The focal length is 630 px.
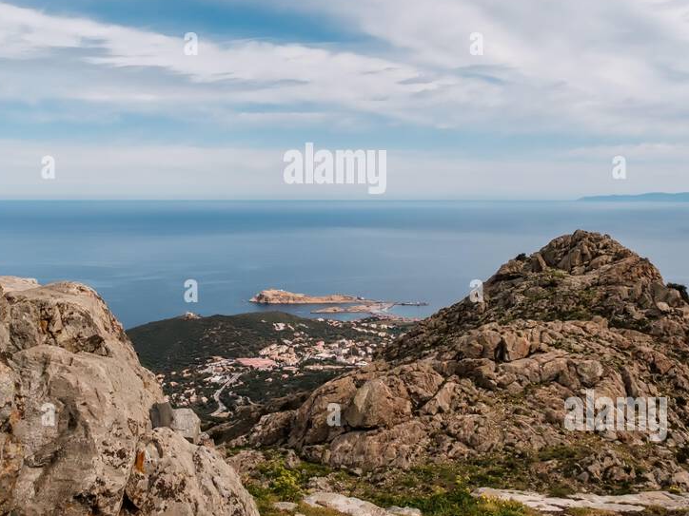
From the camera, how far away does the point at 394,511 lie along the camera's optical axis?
18.7m

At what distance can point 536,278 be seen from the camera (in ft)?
133

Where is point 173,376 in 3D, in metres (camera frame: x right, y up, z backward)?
(-21.79, -15.07, -80.93)

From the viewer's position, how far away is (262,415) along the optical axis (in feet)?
110

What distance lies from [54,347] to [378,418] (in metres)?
17.7

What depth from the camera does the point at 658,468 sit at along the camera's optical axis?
2482cm

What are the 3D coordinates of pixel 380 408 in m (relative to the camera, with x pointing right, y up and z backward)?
(1.48, -6.21, -26.63)

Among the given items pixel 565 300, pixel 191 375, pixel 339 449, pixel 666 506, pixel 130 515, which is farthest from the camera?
pixel 191 375

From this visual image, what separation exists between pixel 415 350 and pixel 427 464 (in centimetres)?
1320

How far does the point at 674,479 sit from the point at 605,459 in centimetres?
238

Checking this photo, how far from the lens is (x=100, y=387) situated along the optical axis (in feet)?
33.0

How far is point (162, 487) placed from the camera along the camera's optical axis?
32.9 feet

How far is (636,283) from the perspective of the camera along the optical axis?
37567 millimetres

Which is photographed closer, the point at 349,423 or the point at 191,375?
the point at 349,423

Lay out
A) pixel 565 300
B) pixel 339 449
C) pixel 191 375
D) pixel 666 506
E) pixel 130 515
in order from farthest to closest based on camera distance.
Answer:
pixel 191 375 > pixel 565 300 > pixel 339 449 > pixel 666 506 > pixel 130 515

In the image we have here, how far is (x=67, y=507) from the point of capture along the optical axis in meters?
8.86

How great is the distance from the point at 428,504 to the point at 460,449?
5.96 metres

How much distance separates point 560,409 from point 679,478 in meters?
5.16

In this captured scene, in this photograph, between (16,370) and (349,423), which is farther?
(349,423)

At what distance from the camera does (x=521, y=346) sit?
103ft

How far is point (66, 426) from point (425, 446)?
18.2m

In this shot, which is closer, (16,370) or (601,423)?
(16,370)

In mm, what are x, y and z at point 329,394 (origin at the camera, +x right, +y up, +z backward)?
(-658, -6032, -28289)
